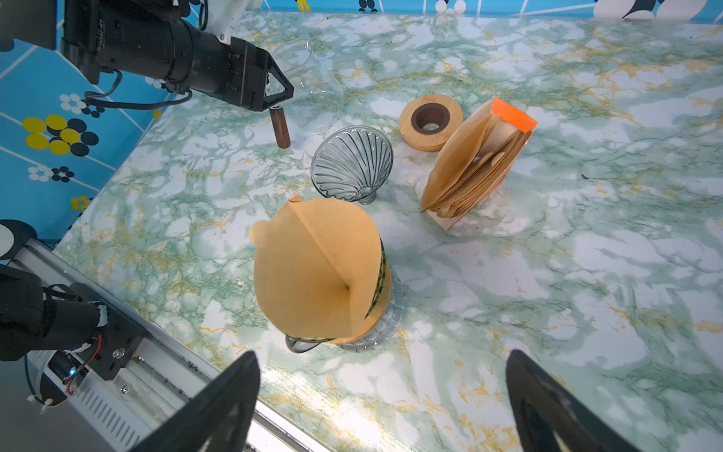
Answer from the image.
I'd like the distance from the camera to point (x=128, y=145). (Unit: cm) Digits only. 62
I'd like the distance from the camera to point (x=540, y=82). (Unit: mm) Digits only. 412
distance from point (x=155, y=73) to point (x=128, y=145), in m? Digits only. 0.56
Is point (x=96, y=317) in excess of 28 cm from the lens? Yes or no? Yes.
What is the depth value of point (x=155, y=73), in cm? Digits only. 24
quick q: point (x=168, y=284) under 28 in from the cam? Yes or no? Yes.
